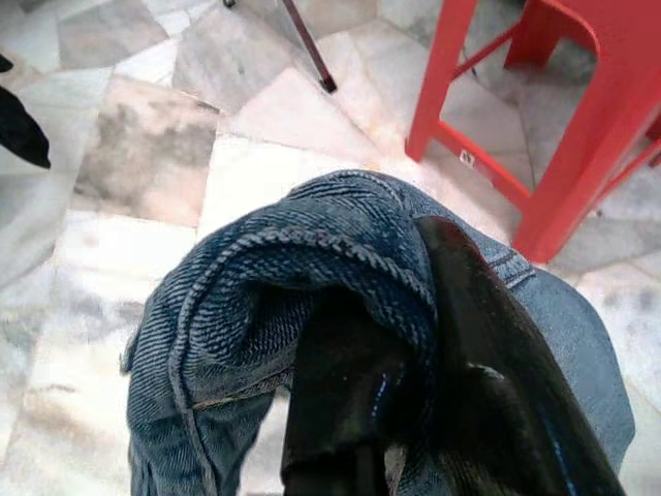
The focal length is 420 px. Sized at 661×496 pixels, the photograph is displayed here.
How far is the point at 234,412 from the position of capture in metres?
0.096

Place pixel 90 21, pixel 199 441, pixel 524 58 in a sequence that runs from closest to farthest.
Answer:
pixel 199 441 → pixel 524 58 → pixel 90 21

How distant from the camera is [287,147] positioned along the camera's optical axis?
81.8 cm

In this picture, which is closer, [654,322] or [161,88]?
[654,322]

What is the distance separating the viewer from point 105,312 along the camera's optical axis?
0.737 meters

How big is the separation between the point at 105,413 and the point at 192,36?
32.13 inches

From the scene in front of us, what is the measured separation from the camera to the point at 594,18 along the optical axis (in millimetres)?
400

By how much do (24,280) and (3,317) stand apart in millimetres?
73

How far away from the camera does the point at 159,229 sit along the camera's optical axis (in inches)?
30.87

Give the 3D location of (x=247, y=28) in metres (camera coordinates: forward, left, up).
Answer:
(0.954, 0.192, 0.489)

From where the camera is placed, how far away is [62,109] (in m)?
0.929

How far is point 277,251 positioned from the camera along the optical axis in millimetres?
62

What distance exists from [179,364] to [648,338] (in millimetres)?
773

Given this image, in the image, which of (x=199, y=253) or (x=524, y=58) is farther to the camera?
(x=524, y=58)

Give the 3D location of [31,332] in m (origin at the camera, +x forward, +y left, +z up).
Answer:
(0.743, 0.538, -0.165)

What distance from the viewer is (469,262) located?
0.216 feet

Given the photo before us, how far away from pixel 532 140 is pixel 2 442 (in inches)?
41.47

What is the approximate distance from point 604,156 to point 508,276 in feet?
1.496

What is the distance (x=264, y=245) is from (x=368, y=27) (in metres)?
0.966

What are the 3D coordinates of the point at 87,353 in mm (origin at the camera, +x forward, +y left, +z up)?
(711, 419, -195)

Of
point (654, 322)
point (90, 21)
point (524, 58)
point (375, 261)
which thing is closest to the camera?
point (375, 261)

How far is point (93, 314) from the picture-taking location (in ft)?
2.423
